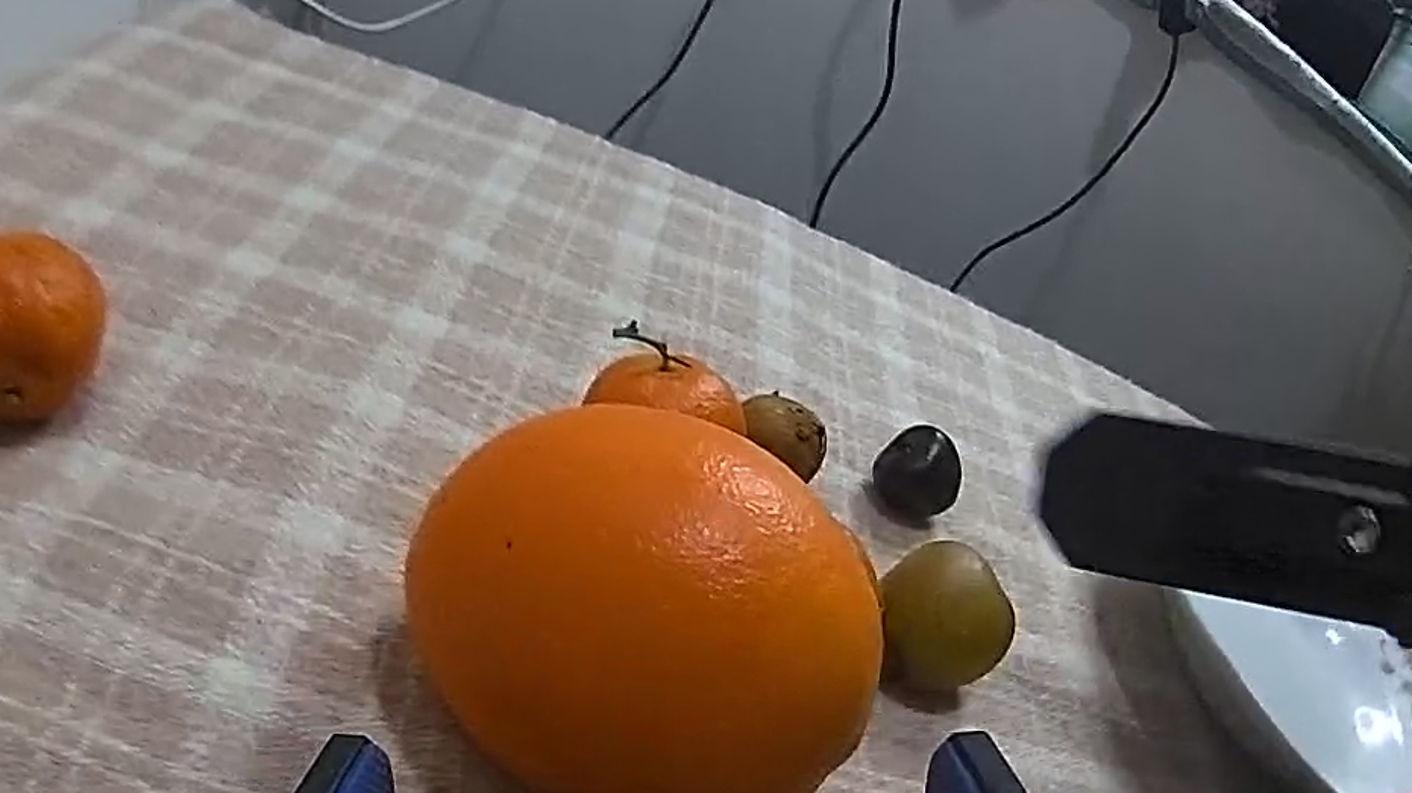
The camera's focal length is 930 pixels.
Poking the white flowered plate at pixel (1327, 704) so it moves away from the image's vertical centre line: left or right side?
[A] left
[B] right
[A] left
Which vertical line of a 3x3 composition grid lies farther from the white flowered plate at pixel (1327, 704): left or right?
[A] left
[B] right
[A] left
